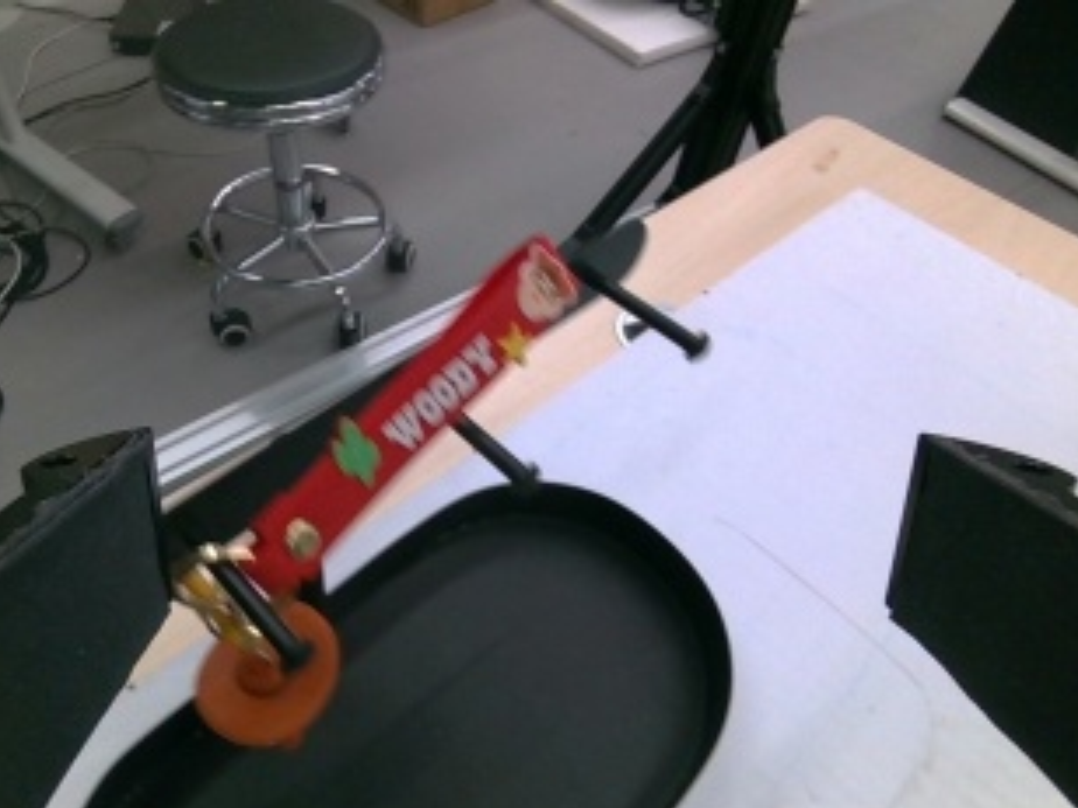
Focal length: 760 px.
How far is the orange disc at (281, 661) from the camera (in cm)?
20.3
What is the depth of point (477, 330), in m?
0.176
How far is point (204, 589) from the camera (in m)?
0.158
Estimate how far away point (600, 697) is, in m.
0.332
